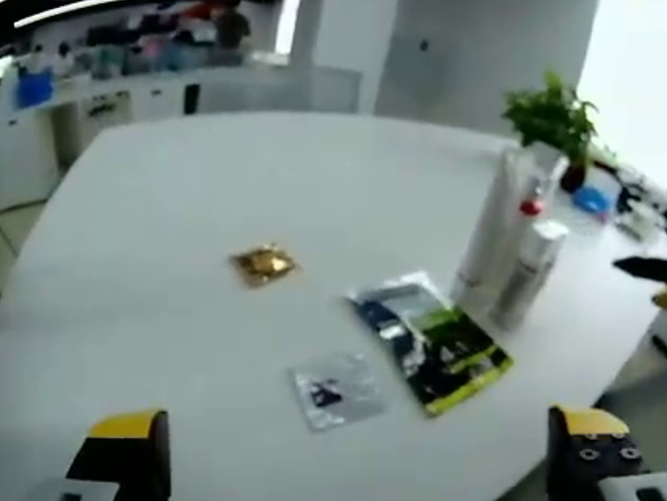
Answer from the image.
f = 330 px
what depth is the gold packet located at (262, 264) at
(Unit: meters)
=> 0.370 meters
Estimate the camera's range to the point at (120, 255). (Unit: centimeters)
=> 34.8 centimeters
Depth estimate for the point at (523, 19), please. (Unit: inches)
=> 71.8 inches
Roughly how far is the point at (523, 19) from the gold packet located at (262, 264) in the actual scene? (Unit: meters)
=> 2.816 meters
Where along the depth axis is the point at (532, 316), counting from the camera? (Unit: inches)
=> 14.0 inches
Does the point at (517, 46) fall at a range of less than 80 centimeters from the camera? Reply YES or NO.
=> NO
